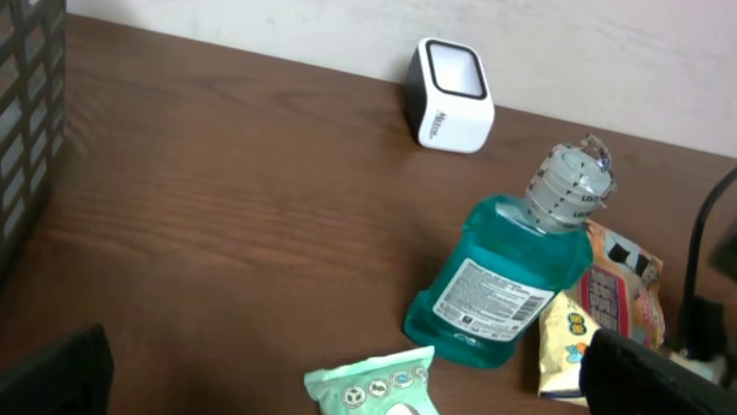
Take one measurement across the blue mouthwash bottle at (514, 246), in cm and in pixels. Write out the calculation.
Physical size: about 7.1 cm
Opposite edges: (472, 209), (562, 289)
Apparent size = sqrt((562 - 472)^2 + (289 - 209)^2) = 120 px
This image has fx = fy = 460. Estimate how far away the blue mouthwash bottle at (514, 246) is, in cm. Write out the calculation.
Distance from the camera = focal length * physical size / apparent size = 460 * 7.1 / 120 = 27.2 cm
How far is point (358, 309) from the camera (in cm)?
34.2
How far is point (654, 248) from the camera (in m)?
0.52
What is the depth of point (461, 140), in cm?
53.5
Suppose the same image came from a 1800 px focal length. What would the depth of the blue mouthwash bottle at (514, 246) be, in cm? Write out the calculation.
Distance from the camera = focal length * physical size / apparent size = 1800 * 7.1 / 120 = 106.5 cm
